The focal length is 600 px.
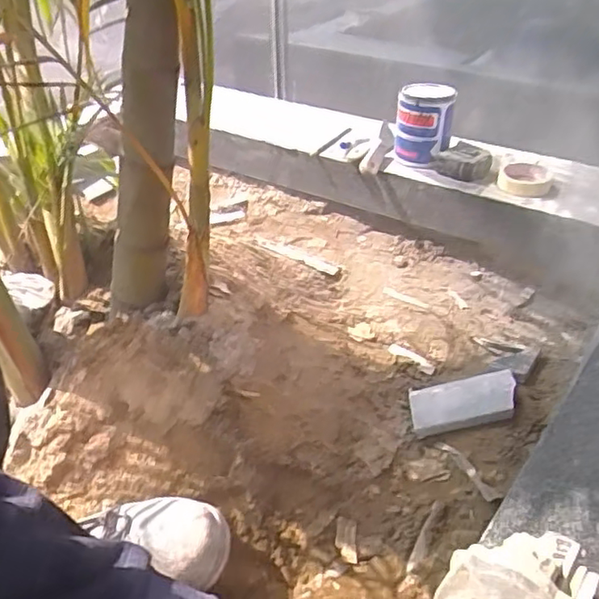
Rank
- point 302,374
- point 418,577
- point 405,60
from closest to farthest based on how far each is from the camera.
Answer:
point 418,577 → point 302,374 → point 405,60

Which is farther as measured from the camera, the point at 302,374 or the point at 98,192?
the point at 98,192

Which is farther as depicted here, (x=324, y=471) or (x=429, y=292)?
(x=429, y=292)

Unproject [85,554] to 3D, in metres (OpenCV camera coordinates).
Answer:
(-0.092, 0.109, 0.259)

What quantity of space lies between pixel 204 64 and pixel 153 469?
1.429ft

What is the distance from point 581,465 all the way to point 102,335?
1.747 ft

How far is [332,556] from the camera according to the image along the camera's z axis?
2.218ft

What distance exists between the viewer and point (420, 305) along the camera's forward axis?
1.061 meters

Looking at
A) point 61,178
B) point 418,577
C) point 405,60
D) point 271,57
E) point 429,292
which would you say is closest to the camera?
point 418,577

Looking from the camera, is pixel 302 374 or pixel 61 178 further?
pixel 302 374

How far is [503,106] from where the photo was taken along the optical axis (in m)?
1.422

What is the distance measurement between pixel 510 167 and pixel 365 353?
17.63 inches

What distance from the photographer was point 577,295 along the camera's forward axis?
0.971 metres

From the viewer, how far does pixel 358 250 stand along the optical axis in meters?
1.195

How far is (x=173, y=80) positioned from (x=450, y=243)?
665 millimetres

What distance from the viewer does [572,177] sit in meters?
1.072

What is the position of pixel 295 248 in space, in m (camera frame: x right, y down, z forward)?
(-0.007, -0.102, 1.204)

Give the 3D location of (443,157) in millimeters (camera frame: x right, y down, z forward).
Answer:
(265, -260, 1108)

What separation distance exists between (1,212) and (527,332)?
835mm

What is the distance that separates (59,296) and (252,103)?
2.988 ft

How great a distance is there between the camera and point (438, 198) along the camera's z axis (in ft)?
3.626

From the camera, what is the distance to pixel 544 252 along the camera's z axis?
987 millimetres

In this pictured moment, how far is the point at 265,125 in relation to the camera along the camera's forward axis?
1.542m
